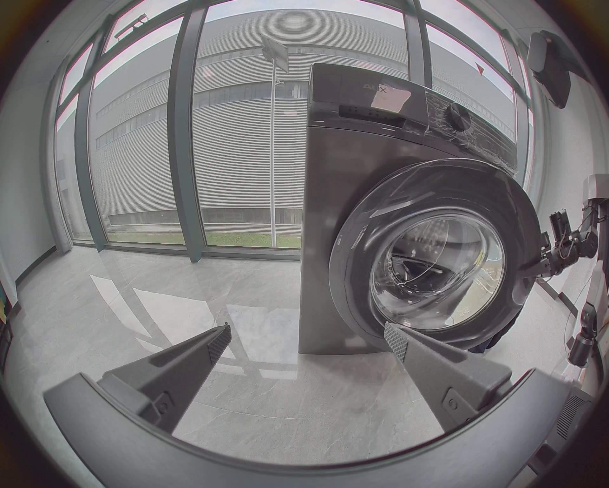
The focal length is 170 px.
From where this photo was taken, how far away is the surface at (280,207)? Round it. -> around 1.07 metres
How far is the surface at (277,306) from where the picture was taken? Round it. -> around 0.80 metres
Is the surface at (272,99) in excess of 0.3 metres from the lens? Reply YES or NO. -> YES
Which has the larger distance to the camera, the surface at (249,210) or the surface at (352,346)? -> the surface at (249,210)
